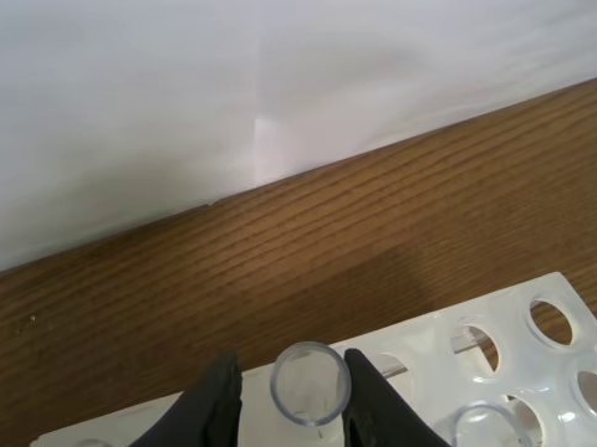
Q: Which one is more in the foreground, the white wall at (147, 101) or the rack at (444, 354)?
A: the rack
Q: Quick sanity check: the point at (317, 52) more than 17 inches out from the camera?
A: no
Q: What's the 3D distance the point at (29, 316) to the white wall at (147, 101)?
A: around 5.4 inches
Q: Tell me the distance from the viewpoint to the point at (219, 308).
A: around 8.9 inches
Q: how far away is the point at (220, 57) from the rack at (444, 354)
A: around 6.1 inches
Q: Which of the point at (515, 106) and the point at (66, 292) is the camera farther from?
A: the point at (515, 106)
